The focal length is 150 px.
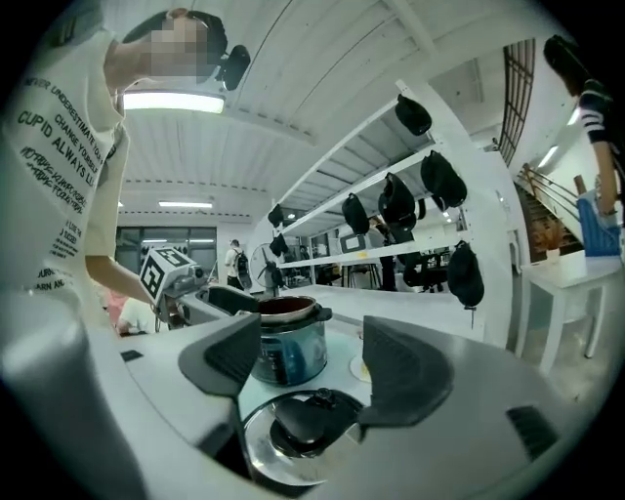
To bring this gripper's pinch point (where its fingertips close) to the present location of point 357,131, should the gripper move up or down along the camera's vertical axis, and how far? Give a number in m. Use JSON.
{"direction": "up", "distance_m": 0.844}

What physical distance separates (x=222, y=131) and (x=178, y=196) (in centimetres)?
232.1

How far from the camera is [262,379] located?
297 millimetres

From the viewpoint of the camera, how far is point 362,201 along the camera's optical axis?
3.503ft

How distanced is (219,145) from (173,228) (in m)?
3.831

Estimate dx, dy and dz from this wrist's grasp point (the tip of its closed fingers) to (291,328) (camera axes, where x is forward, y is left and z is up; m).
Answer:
(0.214, 0.035, -0.142)

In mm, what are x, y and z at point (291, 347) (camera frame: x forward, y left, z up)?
(309, 42, -240)

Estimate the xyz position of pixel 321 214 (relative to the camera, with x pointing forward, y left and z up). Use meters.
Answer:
(1.299, -0.111, 0.283)

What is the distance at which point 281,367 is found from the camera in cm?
29.2

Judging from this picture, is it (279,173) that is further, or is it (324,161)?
(279,173)

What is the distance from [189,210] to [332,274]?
457.0 cm

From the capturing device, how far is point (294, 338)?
12.50 inches

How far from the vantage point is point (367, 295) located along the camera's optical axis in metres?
1.296

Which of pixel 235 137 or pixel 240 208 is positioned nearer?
pixel 235 137

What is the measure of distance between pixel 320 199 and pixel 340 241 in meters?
0.966

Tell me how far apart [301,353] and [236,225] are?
5325 millimetres

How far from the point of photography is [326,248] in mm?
7103

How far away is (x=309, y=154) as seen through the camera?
2.282m

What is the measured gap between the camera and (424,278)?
4.167ft

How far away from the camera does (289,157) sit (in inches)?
95.88

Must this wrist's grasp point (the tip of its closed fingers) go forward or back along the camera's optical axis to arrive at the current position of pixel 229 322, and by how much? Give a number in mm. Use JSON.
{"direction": "back", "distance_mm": 36}

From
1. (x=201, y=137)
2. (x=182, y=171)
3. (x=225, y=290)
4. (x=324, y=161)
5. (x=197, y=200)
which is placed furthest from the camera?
(x=197, y=200)

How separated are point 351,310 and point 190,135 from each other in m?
2.892

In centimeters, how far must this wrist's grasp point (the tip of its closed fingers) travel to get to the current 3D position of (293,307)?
45.2

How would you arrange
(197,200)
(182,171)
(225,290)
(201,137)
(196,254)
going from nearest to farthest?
(225,290), (201,137), (182,171), (197,200), (196,254)

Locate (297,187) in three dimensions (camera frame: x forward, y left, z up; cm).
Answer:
(157.2, 13.2, 64.3)

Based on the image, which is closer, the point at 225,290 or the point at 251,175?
the point at 225,290
